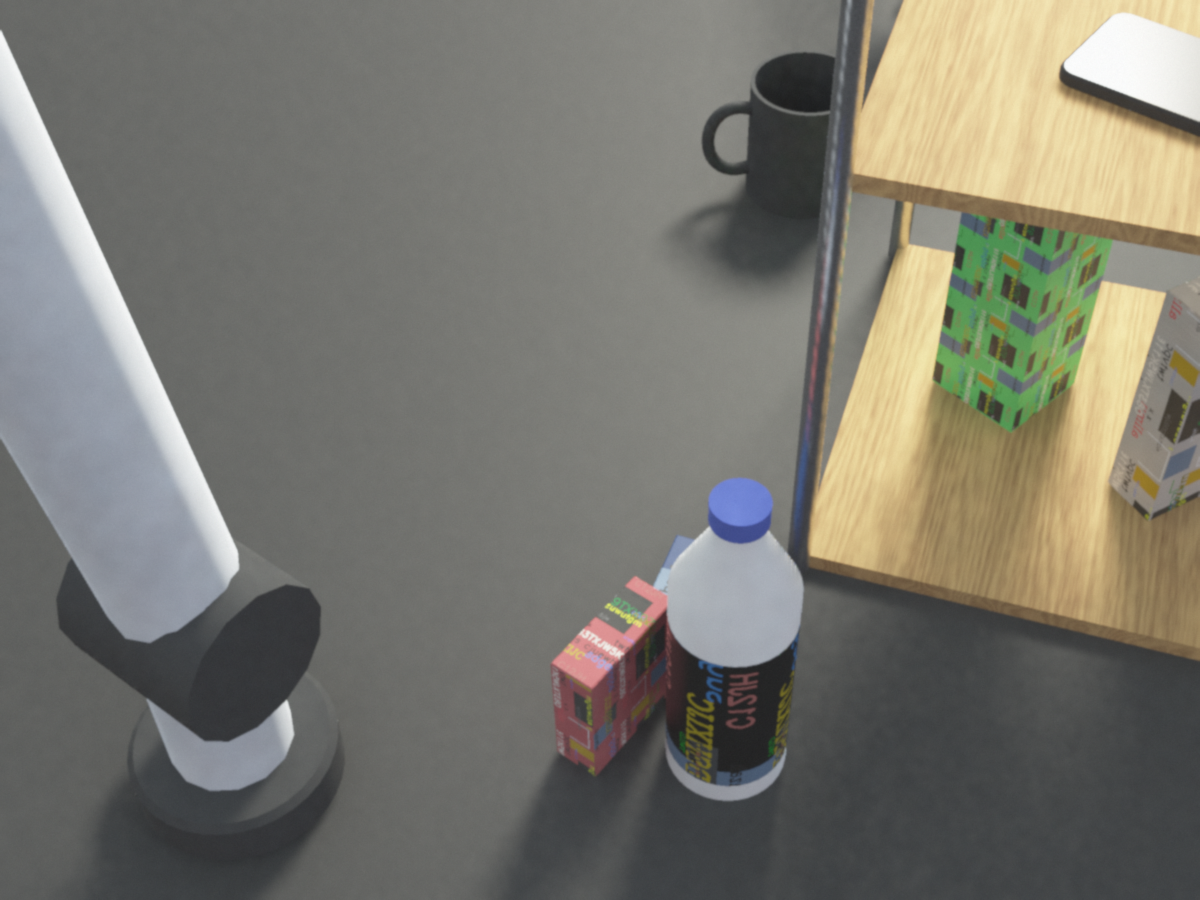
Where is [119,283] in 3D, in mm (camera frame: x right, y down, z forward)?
(-358, -124, 1204)

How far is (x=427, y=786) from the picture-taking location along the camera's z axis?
0.904 m

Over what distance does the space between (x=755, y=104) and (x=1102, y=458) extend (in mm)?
366

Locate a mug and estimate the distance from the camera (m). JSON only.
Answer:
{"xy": [782, 134], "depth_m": 1.186}

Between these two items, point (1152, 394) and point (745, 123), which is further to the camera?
point (745, 123)

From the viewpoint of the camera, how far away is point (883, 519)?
101.5 cm

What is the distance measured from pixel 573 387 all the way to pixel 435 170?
0.273 m

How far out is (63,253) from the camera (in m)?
0.591

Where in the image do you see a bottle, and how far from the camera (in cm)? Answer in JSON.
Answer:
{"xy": [731, 648], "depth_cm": 79.0}

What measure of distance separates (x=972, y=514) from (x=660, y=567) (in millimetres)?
200

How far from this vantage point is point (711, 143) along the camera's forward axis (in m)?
1.219

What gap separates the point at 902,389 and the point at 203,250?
536mm

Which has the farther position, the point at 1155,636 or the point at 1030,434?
the point at 1030,434

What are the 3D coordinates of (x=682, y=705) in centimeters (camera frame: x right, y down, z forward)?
(4.3, 13.4, 84.7)

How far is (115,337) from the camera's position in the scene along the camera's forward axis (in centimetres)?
63.5

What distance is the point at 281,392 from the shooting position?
112.1cm

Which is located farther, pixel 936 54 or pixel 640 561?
pixel 640 561

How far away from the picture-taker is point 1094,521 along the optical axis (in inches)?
39.75

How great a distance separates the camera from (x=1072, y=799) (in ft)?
2.917
